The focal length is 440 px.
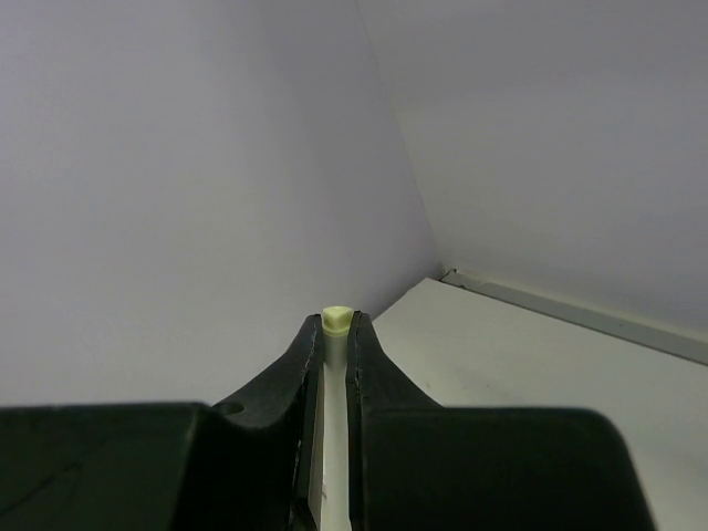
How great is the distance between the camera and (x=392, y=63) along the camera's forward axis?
0.462 meters

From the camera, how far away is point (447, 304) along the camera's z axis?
50.5 centimetres

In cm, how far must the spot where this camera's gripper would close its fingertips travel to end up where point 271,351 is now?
34.9

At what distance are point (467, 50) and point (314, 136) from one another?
0.167 m

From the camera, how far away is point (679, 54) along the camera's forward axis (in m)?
0.277

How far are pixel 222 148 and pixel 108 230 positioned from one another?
0.121 m

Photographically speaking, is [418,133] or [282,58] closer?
[282,58]

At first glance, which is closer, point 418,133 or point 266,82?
point 266,82

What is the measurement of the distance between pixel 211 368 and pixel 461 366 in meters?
0.249

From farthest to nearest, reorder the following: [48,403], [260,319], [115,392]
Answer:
1. [260,319]
2. [115,392]
3. [48,403]

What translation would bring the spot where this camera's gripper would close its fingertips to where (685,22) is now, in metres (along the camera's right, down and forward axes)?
(0.207, -0.170, 0.117)

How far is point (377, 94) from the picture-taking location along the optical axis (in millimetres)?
486

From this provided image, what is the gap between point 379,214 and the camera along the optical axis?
52.4 centimetres

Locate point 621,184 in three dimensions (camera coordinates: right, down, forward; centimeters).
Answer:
(21.7, -6.9, 35.6)

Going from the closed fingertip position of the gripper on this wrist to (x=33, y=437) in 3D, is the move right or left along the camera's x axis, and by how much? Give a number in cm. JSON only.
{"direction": "left", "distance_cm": 1.9}

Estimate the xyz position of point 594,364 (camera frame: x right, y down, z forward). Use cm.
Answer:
(20.1, 8.1, 36.5)

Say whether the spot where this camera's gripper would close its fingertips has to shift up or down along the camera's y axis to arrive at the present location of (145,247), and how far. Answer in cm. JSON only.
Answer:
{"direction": "up", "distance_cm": 3.8}

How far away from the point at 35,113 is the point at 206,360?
0.832 feet

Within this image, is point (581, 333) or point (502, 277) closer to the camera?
point (581, 333)

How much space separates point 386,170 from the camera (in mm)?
515

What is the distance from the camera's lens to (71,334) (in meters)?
0.364

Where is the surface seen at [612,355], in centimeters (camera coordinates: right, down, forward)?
(21.7, 7.4, 36.7)

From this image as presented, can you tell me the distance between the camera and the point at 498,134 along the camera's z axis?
0.418m

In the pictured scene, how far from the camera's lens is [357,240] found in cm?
51.4

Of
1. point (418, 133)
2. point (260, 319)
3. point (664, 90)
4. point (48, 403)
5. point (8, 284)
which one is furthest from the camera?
point (418, 133)

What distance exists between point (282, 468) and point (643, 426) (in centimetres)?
33.6

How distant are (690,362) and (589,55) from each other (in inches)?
9.76
